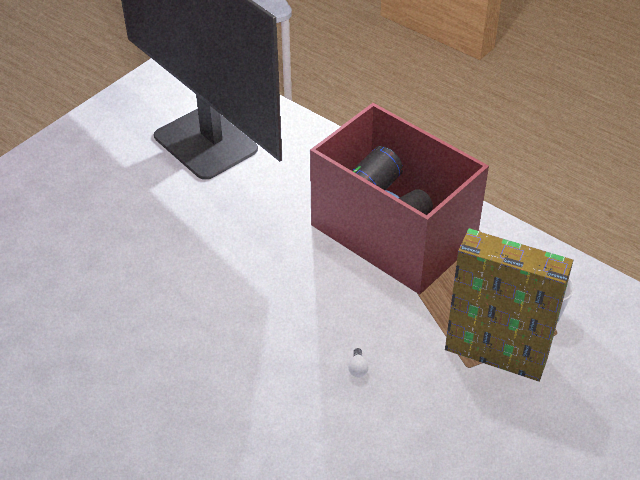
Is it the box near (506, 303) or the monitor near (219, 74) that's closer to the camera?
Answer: The box
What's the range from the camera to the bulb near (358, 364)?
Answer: 1.89 m
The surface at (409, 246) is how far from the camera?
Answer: 1.99 m
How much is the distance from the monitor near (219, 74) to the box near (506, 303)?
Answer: 0.80 m
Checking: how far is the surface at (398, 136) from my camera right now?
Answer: 2.13 m
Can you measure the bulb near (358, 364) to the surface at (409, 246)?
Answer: 0.26 m
